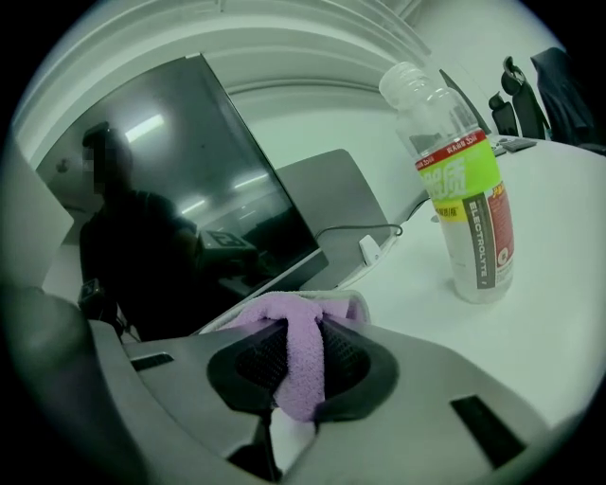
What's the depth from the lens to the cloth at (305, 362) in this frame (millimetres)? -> approx. 81 mm
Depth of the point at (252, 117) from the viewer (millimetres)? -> approx. 528 mm
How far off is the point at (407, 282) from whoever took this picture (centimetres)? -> approx. 19.6 cm
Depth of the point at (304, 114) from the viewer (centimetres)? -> approx. 61.7 cm
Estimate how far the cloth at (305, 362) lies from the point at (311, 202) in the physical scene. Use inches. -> approx. 9.2 in
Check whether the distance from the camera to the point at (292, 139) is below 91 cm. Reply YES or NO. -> YES
